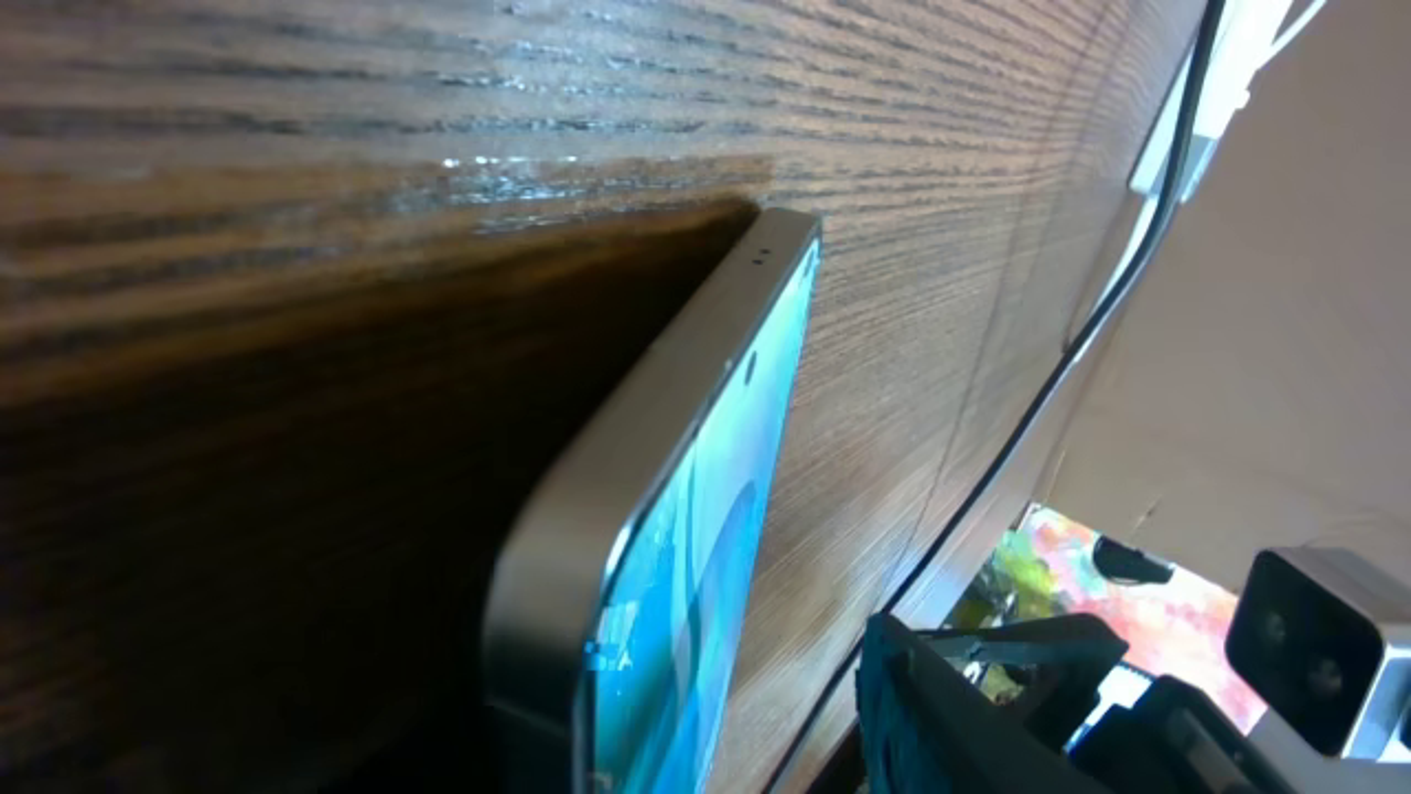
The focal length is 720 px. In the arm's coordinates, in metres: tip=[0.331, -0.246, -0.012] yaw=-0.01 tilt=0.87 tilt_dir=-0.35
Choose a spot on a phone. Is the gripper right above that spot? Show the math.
Phone: pixel (625, 565)
Spot straight below the gripper: (612, 578)
Gap right in the image ≈ -0.019 m
Gap up in the image ≈ 0.047 m
Image right, in the arm's axes = (cos(yaw), sin(yaw)) = (cos(-0.01), sin(-0.01)) = (1.000, -0.010)
Image up, in the arm's axes = (-sin(yaw), cos(yaw)) = (0.010, 1.000)
Move = gap right · image right + gap up · image up = -0.019 · (1.000, -0.010) + 0.047 · (0.010, 1.000) = (-0.019, 0.047) m
Goal = tip + move = (0.331, -0.246) + (-0.019, 0.047) = (0.312, -0.199) m
Distance to move = √((-0.019)² + 0.047²) = 0.051 m
Lined up (within 0.02 m)? 0.051 ≥ 0.02, so no
